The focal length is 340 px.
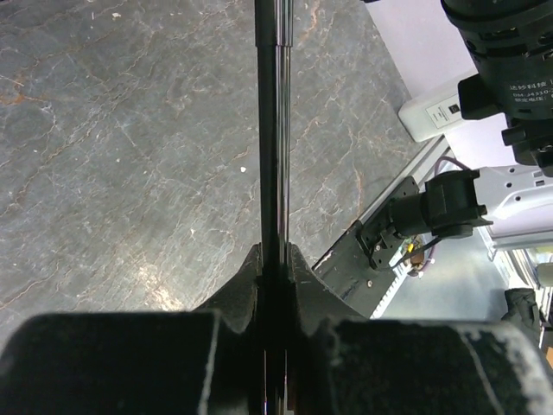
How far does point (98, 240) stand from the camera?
11.42 inches

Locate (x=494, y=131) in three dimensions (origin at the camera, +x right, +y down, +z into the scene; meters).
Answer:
(0.436, -0.157, 0.686)

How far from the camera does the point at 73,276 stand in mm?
274

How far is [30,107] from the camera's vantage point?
28.0cm

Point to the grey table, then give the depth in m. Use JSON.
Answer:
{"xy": [112, 156], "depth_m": 0.312}

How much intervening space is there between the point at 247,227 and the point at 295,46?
297 millimetres

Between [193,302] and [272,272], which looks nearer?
[272,272]

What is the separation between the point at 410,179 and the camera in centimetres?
60.6

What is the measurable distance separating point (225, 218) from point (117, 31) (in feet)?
0.72

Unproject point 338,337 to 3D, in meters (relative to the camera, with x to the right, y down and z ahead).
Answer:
(0.006, 0.013, 0.033)

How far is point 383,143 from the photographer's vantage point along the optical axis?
593 mm

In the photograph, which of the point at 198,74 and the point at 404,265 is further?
the point at 404,265

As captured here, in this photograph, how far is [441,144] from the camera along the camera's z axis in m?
0.73

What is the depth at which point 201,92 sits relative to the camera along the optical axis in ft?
1.27

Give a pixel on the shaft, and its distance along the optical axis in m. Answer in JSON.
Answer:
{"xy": [270, 130], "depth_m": 0.081}

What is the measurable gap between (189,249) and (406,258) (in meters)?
0.35

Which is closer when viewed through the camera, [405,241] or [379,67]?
[405,241]

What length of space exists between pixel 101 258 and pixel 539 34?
319mm

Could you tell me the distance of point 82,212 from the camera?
287 mm
